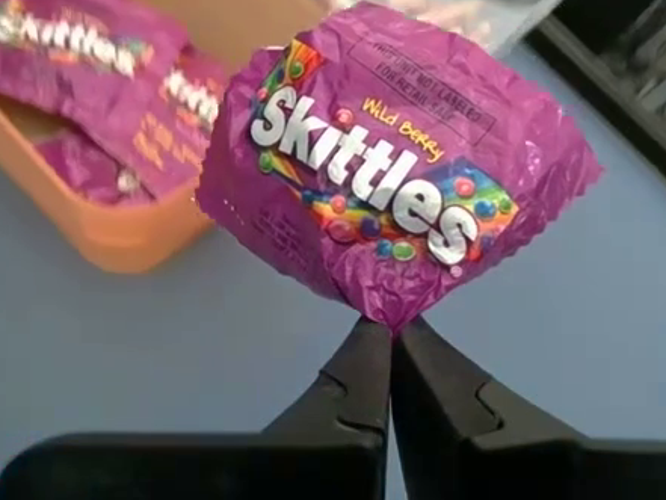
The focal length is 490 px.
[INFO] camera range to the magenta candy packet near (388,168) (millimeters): 100
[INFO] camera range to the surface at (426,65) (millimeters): 103
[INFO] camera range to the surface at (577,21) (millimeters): 2188
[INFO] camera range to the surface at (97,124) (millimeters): 207
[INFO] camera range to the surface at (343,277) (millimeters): 102
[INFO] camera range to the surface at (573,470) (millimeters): 38
